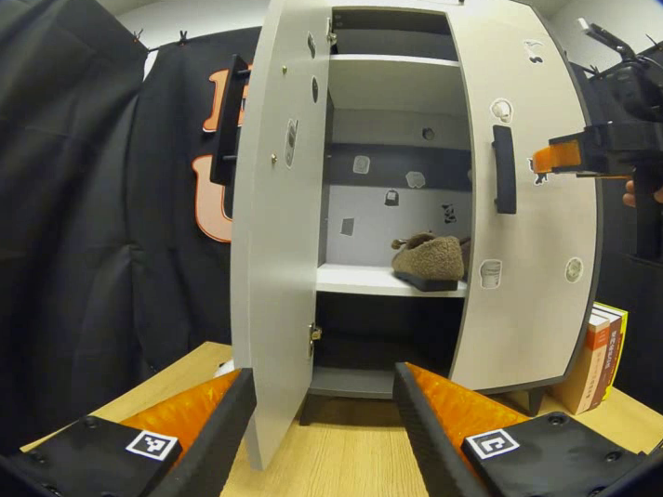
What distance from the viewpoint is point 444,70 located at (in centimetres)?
43.2

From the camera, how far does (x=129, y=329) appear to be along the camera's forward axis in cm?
82.5

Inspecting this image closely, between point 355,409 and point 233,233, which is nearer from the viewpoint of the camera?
point 233,233

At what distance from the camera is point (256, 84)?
0.186m

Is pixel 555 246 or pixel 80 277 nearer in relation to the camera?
pixel 555 246

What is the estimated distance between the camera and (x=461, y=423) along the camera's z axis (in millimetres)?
84

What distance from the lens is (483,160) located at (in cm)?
37.0

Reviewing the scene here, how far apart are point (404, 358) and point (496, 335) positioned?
292mm

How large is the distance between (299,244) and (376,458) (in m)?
0.452

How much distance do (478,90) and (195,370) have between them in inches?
38.90

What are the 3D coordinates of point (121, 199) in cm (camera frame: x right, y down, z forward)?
(-69.8, -17.9, 80.1)

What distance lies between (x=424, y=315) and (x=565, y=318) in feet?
1.314

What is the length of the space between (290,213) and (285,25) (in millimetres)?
213

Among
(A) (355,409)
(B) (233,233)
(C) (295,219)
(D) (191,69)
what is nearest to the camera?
(B) (233,233)

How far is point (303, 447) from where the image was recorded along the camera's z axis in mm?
433

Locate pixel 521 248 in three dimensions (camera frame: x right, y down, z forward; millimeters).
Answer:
(271, 3, 364)

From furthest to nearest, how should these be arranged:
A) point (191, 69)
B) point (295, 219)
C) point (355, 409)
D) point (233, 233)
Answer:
point (191, 69) > point (355, 409) > point (295, 219) > point (233, 233)

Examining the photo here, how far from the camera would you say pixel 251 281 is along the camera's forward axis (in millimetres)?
203

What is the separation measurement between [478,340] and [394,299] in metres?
0.349

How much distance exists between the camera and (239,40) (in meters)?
0.833

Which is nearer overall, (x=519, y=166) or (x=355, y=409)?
(x=519, y=166)

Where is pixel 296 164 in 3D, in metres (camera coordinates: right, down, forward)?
(-0.036, -0.097, 0.292)

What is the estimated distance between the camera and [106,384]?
692 mm
